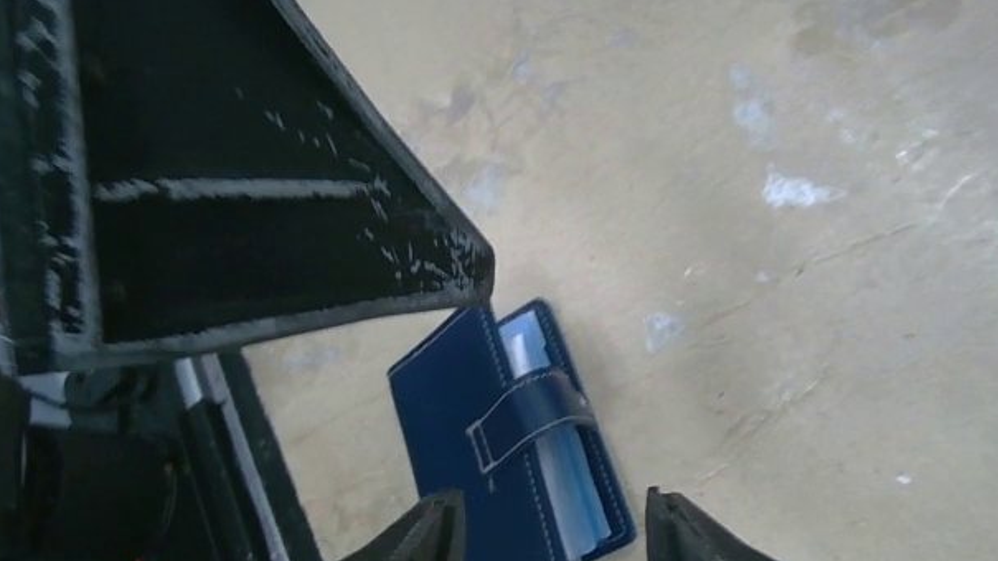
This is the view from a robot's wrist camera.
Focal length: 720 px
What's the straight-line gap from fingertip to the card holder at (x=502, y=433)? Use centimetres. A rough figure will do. ~11 centimetres
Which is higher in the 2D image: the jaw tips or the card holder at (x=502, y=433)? the card holder at (x=502, y=433)
